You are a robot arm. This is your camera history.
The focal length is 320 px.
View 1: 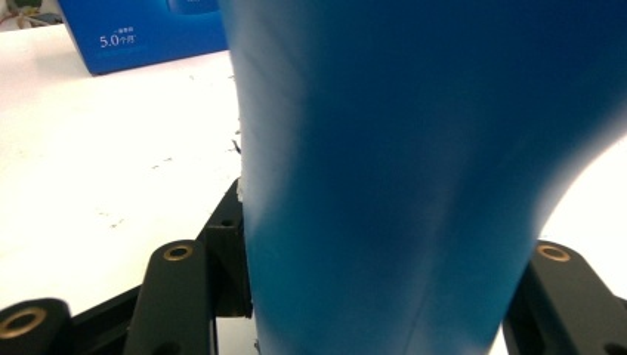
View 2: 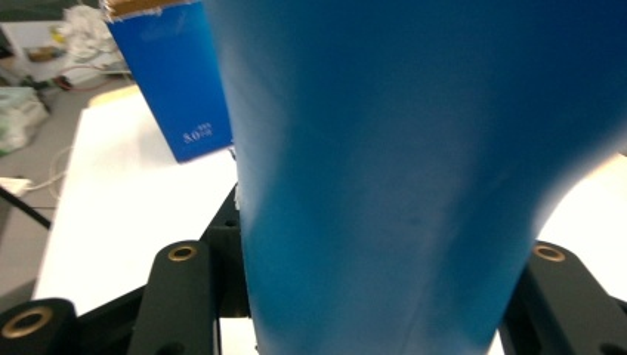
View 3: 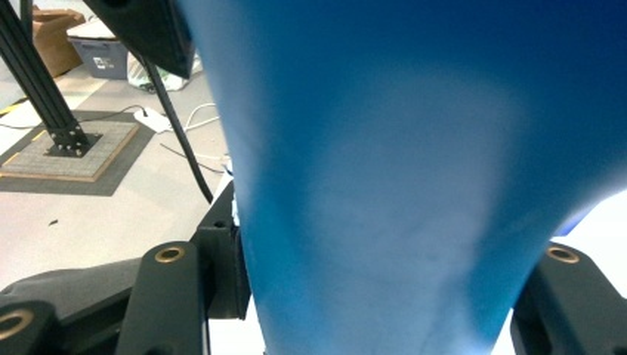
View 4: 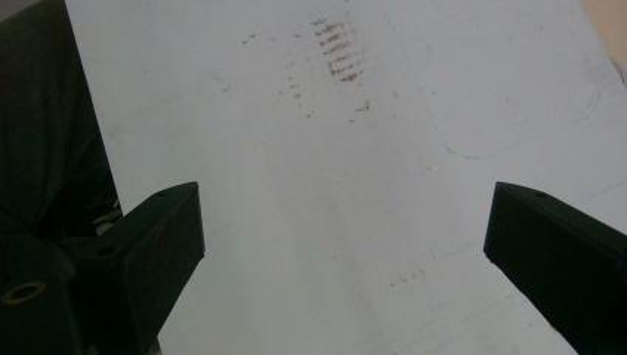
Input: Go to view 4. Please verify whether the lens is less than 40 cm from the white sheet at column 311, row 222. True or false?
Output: true
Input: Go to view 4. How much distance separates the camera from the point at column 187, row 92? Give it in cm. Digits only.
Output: 30.6
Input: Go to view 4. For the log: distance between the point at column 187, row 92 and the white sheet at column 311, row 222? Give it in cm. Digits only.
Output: 17.1
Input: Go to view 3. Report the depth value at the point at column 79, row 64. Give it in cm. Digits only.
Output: 218.2
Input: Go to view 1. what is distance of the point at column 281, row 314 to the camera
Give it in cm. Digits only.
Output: 6.2
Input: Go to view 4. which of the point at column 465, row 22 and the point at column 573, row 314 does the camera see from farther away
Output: point at column 465, row 22
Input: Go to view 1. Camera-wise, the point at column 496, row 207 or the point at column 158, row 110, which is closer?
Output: point at column 496, row 207
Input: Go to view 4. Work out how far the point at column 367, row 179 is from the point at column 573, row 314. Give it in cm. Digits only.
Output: 23.3
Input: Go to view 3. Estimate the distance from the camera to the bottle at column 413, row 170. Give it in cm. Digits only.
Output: 4.5
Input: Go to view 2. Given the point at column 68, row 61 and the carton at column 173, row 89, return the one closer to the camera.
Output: carton at column 173, row 89
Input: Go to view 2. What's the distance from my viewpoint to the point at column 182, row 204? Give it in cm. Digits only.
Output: 33.8
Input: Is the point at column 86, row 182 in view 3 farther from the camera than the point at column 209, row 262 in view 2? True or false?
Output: true
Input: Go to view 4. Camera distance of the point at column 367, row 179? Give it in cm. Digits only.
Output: 30.1
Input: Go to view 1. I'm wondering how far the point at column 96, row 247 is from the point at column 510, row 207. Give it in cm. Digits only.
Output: 19.1
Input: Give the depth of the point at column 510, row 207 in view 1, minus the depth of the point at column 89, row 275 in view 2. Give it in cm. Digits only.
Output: -24.0
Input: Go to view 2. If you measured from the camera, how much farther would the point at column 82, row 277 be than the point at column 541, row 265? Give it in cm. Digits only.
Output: 21.5
